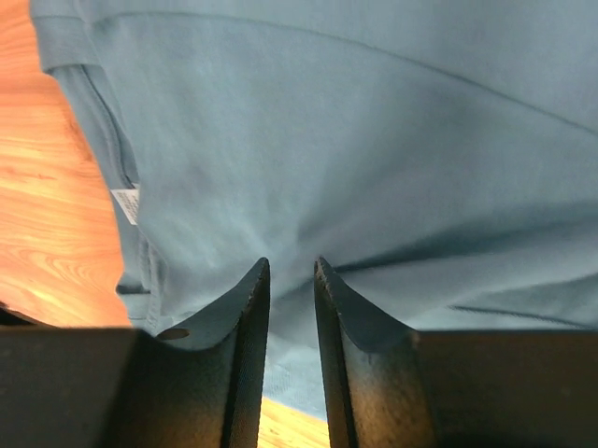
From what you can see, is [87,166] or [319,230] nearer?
[319,230]

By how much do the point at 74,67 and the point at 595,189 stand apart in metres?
0.228

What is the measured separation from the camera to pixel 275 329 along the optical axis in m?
0.191

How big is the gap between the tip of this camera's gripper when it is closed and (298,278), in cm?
2.2

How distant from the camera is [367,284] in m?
0.149

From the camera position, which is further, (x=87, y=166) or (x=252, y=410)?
(x=87, y=166)

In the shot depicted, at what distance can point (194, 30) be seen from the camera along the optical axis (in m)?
0.145

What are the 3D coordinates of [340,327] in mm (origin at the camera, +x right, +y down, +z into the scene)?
(10, 24, 82)

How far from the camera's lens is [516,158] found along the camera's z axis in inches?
4.33

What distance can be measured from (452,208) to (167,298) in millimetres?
161

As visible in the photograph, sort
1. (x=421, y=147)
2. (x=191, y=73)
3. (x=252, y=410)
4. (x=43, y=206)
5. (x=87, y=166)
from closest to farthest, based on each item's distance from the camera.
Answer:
(x=252, y=410) → (x=421, y=147) → (x=191, y=73) → (x=87, y=166) → (x=43, y=206)

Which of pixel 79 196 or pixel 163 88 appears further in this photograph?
pixel 79 196

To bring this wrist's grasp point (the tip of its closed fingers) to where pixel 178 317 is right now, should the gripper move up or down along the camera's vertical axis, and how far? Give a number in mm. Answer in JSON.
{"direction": "down", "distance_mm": 36}

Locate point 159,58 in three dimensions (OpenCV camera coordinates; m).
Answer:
(-0.059, -0.071, 0.156)

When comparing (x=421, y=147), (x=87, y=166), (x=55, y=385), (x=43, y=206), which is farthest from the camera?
(x=43, y=206)

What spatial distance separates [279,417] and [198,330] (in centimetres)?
20.0

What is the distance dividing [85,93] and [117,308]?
0.564 feet

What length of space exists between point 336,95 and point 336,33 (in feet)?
0.066

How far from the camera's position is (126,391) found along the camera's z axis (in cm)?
3.3

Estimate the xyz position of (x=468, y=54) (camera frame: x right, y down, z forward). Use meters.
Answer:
(0.051, -0.049, 0.105)

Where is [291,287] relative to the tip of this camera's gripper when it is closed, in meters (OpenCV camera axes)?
(0.000, 0.011, 0.025)

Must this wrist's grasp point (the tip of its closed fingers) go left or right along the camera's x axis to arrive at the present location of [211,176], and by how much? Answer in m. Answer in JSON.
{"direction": "left", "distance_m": 0.038}

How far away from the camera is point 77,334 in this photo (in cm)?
3.5

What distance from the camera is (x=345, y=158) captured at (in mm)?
137

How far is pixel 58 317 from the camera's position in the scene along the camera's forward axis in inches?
14.01

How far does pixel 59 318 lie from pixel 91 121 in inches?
9.86

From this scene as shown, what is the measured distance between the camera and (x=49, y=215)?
10.92 inches
